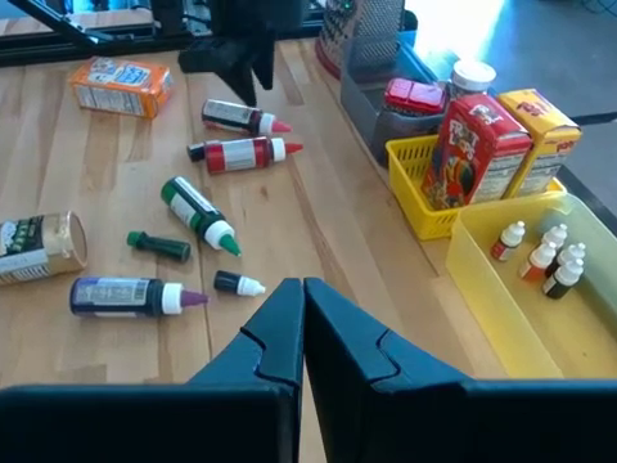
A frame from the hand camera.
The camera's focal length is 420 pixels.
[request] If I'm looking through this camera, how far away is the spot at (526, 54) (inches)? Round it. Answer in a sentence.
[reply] Its depth is about 99 inches.
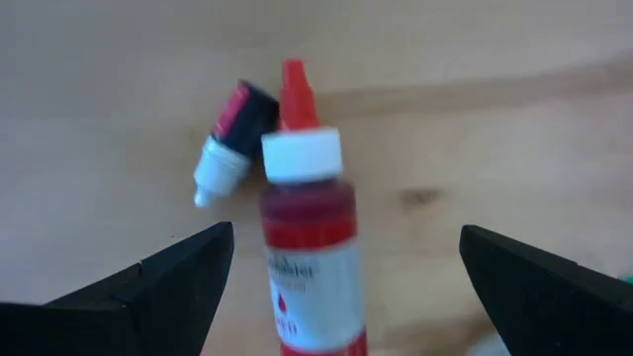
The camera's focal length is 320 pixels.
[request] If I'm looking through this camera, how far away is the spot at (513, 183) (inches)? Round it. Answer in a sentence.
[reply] Its depth is about 6 inches.
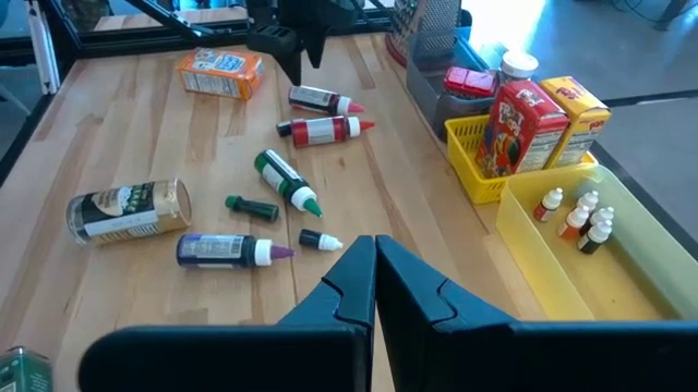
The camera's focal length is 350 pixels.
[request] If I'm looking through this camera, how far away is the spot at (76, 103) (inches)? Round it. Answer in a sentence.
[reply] Its depth is about 23 inches.
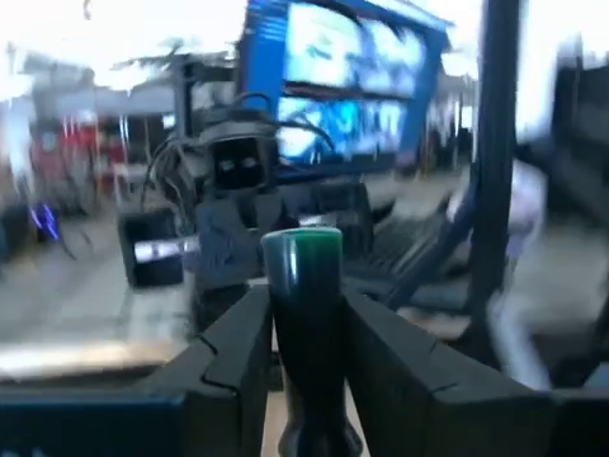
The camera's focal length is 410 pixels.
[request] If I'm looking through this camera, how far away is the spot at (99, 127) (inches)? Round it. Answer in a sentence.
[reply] Its depth is about 173 inches.
